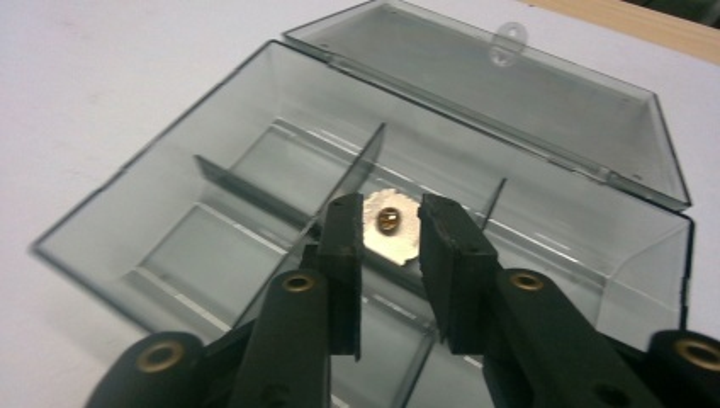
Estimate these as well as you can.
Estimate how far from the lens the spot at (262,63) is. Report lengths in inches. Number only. 6.7
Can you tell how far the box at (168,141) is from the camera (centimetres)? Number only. 14.3
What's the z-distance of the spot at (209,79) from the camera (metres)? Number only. 0.224
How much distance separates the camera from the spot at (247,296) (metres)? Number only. 0.153
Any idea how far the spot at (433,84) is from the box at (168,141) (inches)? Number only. 6.0
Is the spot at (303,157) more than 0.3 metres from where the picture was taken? no
